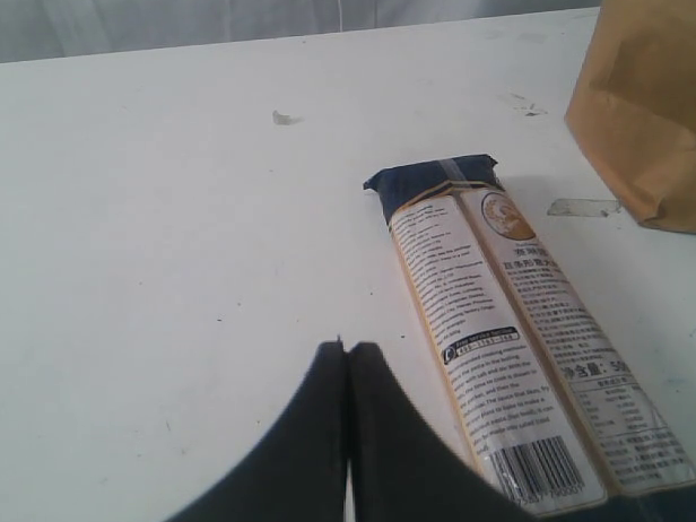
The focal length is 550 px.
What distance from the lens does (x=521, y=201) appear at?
40.1 cm

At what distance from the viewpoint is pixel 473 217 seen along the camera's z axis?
336 millimetres

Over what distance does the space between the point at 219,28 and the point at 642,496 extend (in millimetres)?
695

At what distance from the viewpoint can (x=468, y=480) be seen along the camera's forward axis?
0.071 metres

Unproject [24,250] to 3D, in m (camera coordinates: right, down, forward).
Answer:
(-0.220, -0.008, 0.380)

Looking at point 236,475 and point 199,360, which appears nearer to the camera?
point 236,475

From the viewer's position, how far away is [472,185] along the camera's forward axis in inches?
14.10

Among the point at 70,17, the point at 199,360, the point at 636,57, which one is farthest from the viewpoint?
the point at 70,17

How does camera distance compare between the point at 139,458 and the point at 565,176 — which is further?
the point at 565,176

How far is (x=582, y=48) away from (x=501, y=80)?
0.129 m

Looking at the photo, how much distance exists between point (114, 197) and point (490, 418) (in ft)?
1.051

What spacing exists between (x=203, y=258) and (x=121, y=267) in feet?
0.174

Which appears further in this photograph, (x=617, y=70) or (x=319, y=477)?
(x=617, y=70)

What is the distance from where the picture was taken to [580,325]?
0.279 meters

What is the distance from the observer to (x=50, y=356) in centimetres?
31.1

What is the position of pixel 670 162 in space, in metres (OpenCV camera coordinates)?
(0.205, -0.063, 0.357)

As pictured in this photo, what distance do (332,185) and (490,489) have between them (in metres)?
0.366

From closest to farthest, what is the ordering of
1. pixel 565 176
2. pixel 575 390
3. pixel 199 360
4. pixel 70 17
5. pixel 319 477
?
pixel 319 477, pixel 575 390, pixel 199 360, pixel 565 176, pixel 70 17

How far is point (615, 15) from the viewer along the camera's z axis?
1.196 ft

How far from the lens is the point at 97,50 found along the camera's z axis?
2.377 feet

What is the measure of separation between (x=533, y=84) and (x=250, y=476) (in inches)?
21.65

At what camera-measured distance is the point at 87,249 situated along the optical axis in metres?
0.379

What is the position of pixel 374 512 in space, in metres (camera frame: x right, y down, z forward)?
(0.003, 0.028, 0.064)
